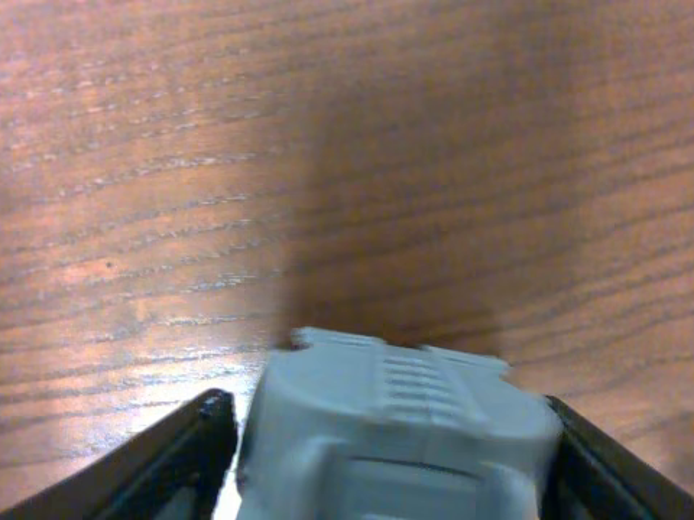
Q: How do the surface at (119, 330) and the surface at (219, 491) compare, which is closer to the camera?
A: the surface at (219, 491)
Q: Tell me the distance from the camera to the surface at (392, 299). Use cm. A rough figure will do.
A: 13 cm
Q: What is the distance between the camera and the surface at (622, 387)? Use cm. A rough figure will do.
A: 13 cm
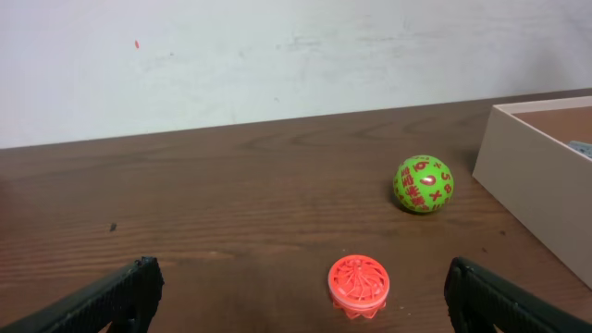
Q: How do the surface at (560, 290) and the surface at (249, 128) compare, which is closer to the camera?
A: the surface at (560, 290)
Q: Tell me the distance from the camera to the surface at (199, 272). Use cm. A rough figure will do.
A: 30 cm
Q: What is the distance between the camera and the surface at (36, 32)? Use cm. A rough figure will do.
A: 48 cm
